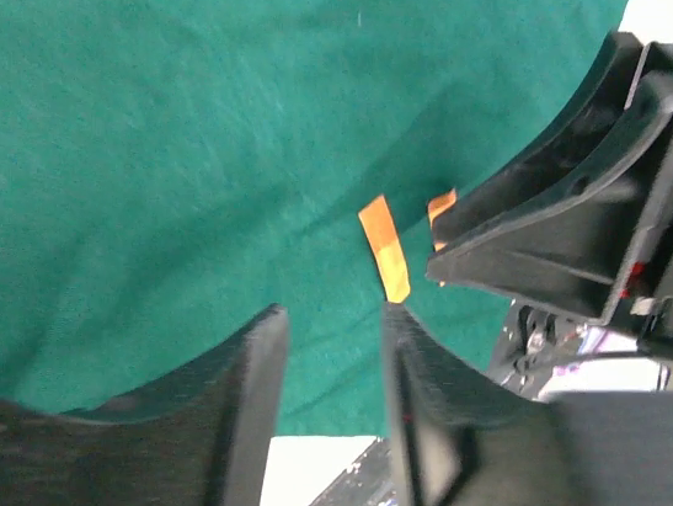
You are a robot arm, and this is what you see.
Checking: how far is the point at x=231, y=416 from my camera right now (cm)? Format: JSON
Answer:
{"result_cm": 8.4}
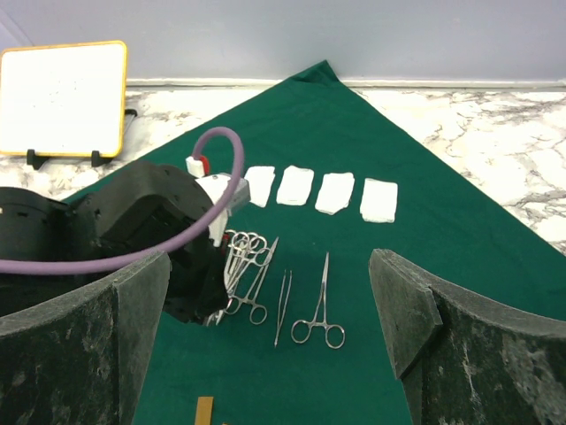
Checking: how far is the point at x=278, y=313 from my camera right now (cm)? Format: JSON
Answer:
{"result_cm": 44.8}
